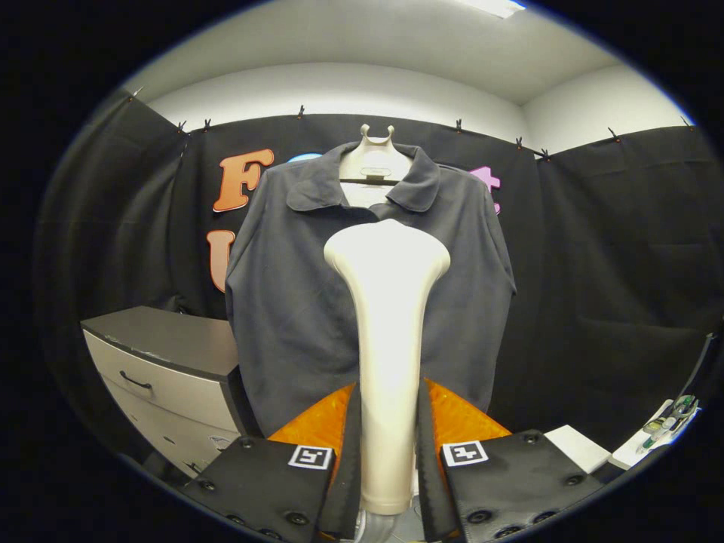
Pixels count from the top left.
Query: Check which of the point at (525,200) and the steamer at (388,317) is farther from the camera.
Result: point at (525,200)
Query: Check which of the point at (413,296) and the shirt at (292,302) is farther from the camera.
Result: shirt at (292,302)
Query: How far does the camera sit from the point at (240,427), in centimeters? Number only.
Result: 32
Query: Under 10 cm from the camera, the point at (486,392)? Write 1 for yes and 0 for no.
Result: 0
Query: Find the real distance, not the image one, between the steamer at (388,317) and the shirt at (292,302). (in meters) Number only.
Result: 0.24
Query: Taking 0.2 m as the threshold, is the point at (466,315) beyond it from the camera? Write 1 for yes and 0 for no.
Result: 1
